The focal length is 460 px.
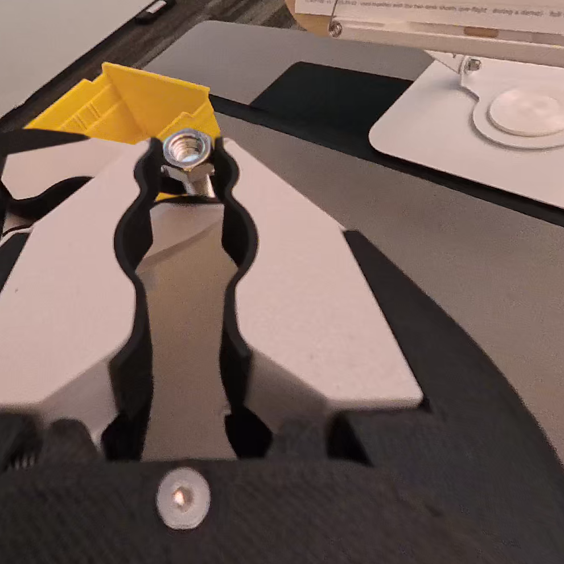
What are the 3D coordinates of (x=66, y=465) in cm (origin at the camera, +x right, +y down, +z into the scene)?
(-2.5, 2.1, 5.5)

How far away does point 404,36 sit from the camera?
29.7cm

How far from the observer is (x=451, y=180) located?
15.91 inches

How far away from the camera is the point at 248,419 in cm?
34.1

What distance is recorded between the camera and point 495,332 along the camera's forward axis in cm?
33.5

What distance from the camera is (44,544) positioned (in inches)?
1.97

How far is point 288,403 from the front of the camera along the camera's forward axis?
2.92 inches

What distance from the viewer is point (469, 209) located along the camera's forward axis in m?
0.385

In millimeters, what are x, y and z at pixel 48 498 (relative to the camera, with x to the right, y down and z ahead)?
(-26, 23, 53)

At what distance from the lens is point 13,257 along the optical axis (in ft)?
0.265

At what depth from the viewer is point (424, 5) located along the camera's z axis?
0.287 m
